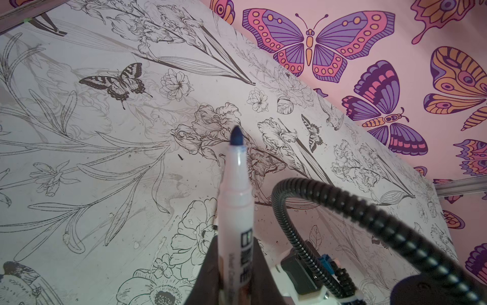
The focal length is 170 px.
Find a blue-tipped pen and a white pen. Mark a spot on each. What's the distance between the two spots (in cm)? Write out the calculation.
Blue-tipped pen: pixel (237, 136), depth ≈ 7.0 cm
White pen: pixel (232, 252), depth ≈ 6.5 cm
Gap in the image plane ≈ 4.2 cm
Depth gap = 7.0 - 6.5 = 0.5 cm
Distance = √(gap in the image plane² + depth gap²) = √(4.2² + 0.5²) = 4.2 cm
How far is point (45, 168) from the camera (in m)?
0.19
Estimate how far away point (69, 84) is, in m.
0.23
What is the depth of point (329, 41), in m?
0.42
